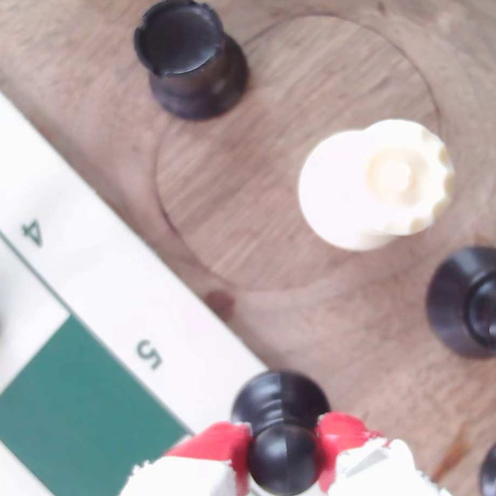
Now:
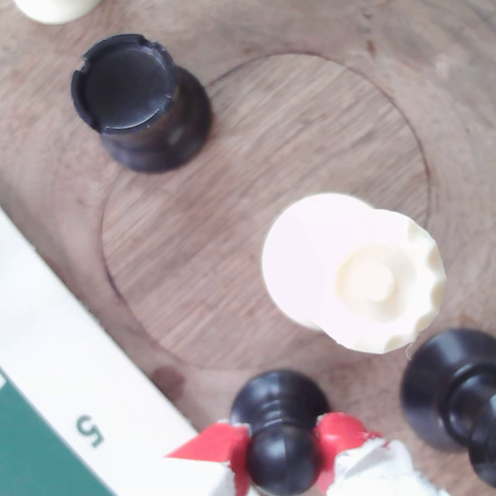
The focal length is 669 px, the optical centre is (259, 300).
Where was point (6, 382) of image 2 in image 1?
[70, 315]
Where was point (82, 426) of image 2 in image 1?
[142, 350]
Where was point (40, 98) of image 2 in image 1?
[94, 62]
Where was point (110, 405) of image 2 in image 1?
[168, 328]
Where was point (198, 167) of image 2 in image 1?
[238, 114]
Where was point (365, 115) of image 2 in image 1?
[380, 65]
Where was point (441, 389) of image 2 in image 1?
[461, 297]
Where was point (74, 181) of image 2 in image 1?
[129, 132]
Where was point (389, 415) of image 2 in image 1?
[418, 327]
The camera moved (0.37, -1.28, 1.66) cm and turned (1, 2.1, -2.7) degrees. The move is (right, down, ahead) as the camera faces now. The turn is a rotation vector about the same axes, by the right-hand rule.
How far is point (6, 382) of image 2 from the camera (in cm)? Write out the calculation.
Same point in image 1: (70, 315)
Lens distortion: too large to triangulate
Depth by eye ≈ 12.4 cm
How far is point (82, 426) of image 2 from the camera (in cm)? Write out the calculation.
Same point in image 1: (142, 350)
Lens distortion: too large to triangulate
Depth by eye ≈ 12.5 cm
